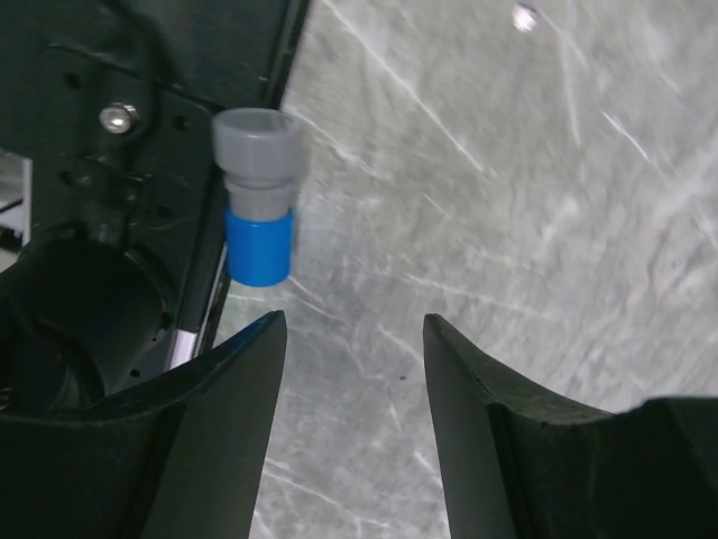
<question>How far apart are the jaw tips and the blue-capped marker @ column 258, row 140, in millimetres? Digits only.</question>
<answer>69</answer>
